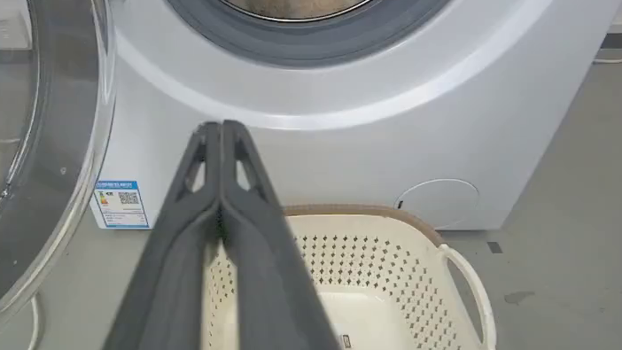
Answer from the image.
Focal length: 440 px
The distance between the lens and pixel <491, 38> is 48.3 centimetres.
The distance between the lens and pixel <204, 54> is 46.2 centimetres.
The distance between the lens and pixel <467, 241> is 73.9 centimetres.
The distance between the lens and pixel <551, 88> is 52.2 centimetres.
